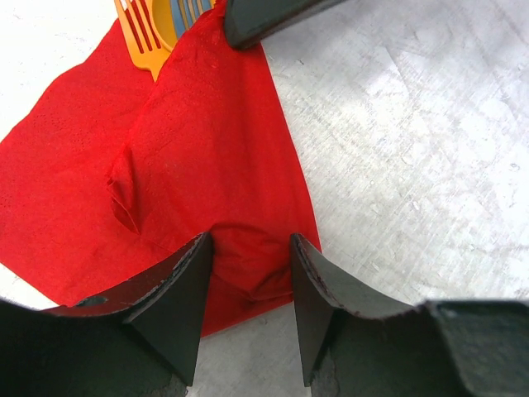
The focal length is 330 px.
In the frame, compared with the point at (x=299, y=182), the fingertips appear lower.
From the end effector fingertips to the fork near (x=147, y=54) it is 0.11 metres.
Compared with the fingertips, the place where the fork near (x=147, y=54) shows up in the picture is higher.
